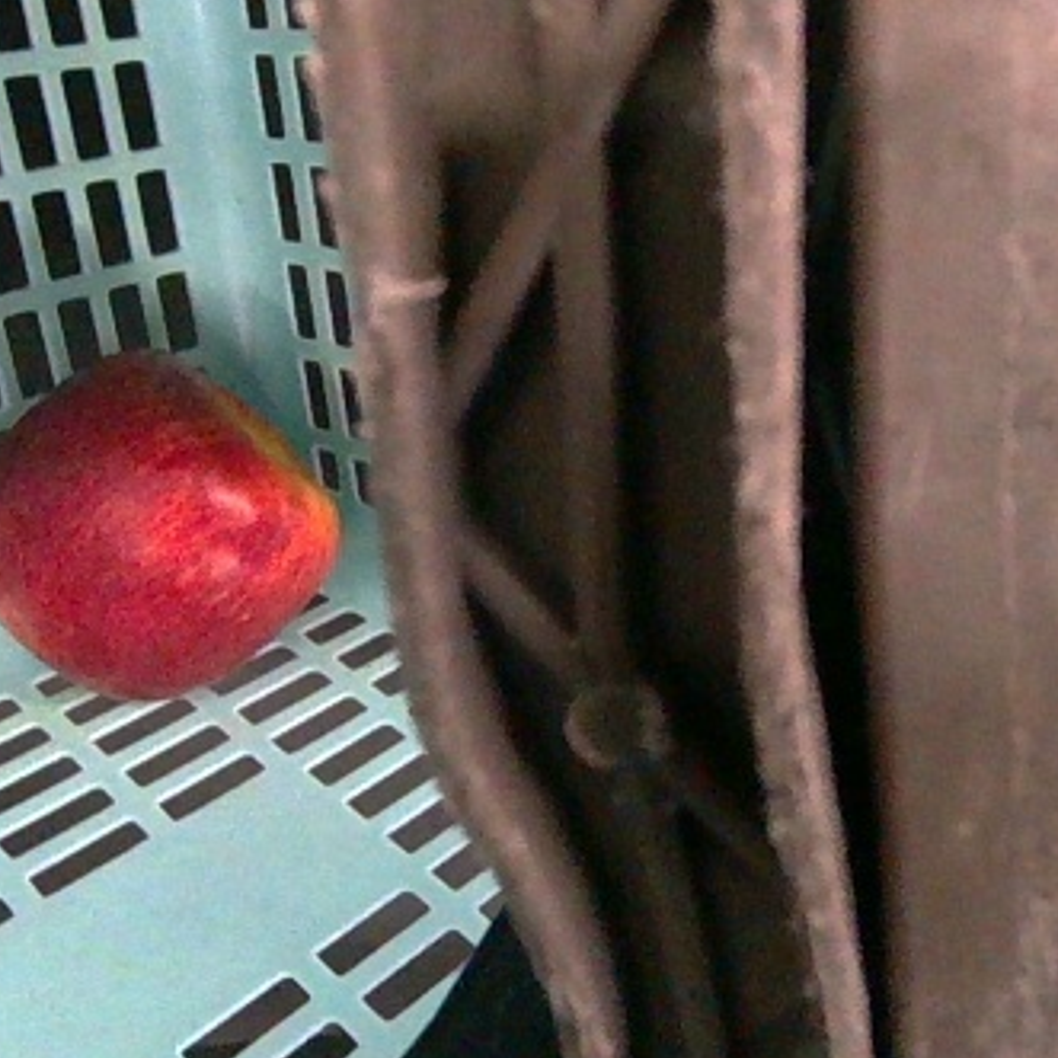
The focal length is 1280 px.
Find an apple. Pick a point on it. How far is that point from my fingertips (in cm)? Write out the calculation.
Where the fingertips would meet: pixel (775, 739), depth ≈ 10.2 cm
Apple: pixel (148, 535), depth ≈ 25.5 cm
Forward = object depth - fingertip depth = 25.5 - 10.2 = 15.3 cm
Right of the fingertips ≈ -11.2 cm
Down from the fingertips ≈ -0.8 cm
Total distance = sqrt(forward^2 + right^2 + down^2) = sqrt(15.3^2 + (-11.2)^2 + (-0.8)^2) = 19.0 cm
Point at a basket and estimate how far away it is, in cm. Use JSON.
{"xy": [7, 944], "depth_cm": 24.5}
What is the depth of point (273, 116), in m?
0.304
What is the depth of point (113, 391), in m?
0.267
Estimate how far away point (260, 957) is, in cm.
24.2
